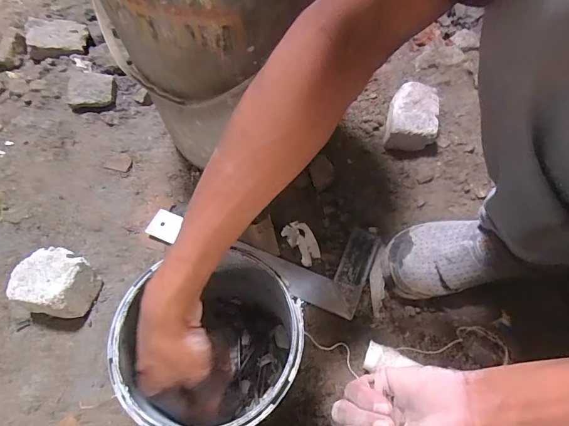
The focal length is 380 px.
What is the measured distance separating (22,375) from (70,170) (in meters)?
0.31

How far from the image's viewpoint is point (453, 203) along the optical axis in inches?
22.78

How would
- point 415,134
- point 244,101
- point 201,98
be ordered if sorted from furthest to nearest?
point 415,134 > point 201,98 > point 244,101

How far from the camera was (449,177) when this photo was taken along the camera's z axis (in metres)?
0.61

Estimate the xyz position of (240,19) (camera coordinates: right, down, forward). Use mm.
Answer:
(-38, -167, 330)

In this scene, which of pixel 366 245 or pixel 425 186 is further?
pixel 425 186

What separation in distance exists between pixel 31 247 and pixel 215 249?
413mm

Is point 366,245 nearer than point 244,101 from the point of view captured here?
No

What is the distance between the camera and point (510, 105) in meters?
0.25

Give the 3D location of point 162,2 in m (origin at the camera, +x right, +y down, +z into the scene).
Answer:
(-0.101, -0.175, 0.318)

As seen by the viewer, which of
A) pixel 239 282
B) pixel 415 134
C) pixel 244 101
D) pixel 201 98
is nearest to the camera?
pixel 244 101

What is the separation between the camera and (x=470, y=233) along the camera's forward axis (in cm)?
48.8

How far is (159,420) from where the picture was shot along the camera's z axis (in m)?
0.29

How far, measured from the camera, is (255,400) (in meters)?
0.42

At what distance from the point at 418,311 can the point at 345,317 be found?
97 millimetres

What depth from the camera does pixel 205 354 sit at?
12.44 inches

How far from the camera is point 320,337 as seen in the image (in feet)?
1.56

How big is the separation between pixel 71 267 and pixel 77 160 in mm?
238

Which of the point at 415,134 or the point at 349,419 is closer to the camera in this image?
the point at 349,419

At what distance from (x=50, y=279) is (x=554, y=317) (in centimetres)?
67.7

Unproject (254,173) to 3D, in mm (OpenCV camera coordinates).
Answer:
(-21, -29, 276)

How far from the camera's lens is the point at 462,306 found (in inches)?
19.48

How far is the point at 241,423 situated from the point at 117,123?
0.57m
